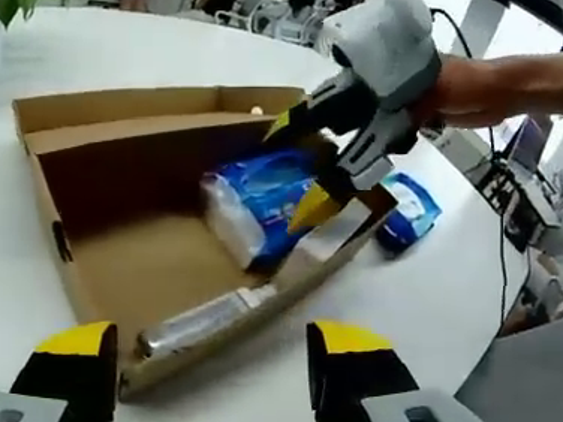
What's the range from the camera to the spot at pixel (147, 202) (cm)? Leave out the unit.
27.4
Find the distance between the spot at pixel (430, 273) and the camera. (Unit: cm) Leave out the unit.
41.3
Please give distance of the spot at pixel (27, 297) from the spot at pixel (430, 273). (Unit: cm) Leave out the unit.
46.6
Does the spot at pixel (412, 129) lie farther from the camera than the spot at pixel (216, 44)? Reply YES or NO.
NO
